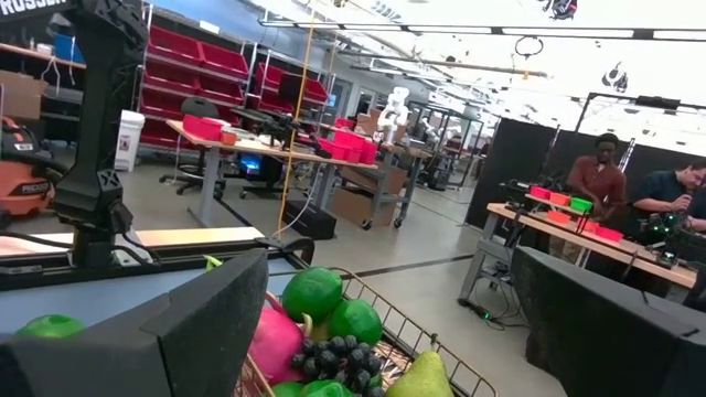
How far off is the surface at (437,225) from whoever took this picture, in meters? approximately 4.224 m
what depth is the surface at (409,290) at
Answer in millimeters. approximately 2551 mm
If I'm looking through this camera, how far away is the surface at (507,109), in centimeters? approximately 455.2 cm
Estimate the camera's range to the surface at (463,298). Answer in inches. approximately 101.5 in
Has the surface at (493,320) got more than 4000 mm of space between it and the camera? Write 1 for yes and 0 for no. 0
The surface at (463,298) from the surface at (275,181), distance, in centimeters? approximately 208.4 cm
